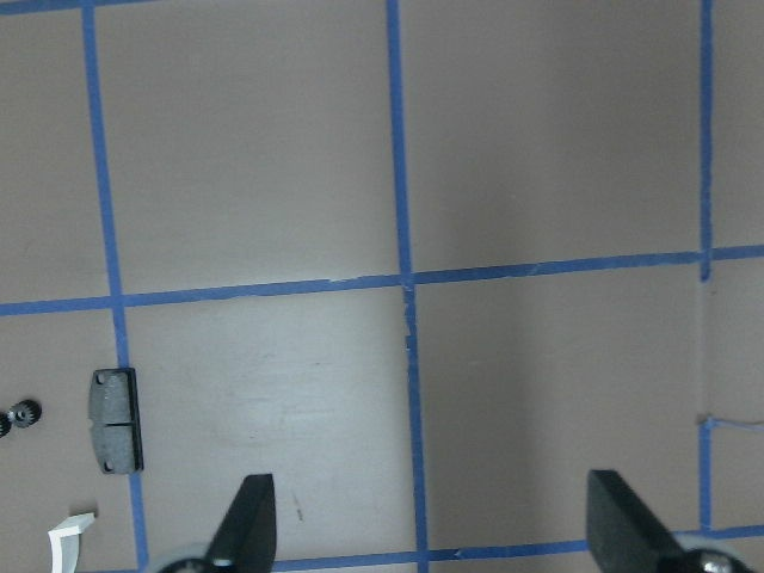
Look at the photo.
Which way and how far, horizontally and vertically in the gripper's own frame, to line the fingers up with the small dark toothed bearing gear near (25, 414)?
left: 311 mm; down: 79 mm
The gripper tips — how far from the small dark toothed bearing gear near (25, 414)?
~429 mm
